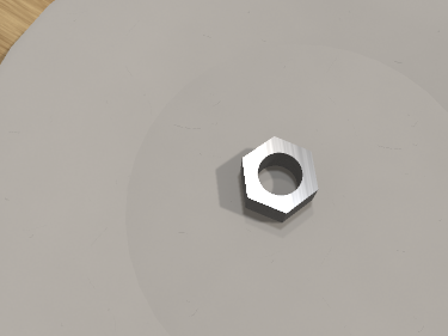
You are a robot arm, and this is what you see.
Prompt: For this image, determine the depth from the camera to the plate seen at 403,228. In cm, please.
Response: 21.1 cm

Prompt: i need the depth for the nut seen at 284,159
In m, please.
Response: 0.211 m

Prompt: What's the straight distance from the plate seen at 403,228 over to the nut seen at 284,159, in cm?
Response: 5.3 cm

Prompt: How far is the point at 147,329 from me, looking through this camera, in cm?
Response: 19.5 cm

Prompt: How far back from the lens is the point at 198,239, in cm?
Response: 20.8 cm

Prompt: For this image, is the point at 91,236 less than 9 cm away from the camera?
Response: no

